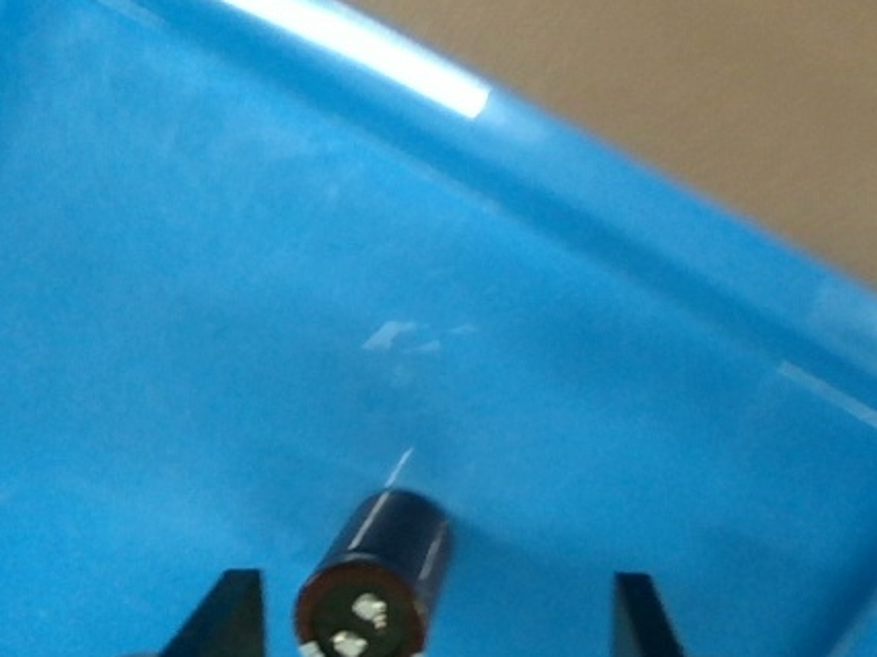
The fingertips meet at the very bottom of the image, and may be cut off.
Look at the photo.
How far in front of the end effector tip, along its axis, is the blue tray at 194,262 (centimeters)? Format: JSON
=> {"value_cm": 5.4}
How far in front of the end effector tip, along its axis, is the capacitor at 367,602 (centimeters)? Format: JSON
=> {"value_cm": 0.6}
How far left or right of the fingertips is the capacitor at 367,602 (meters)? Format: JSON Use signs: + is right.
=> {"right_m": -0.015}
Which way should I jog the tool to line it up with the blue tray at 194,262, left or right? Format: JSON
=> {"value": "left"}
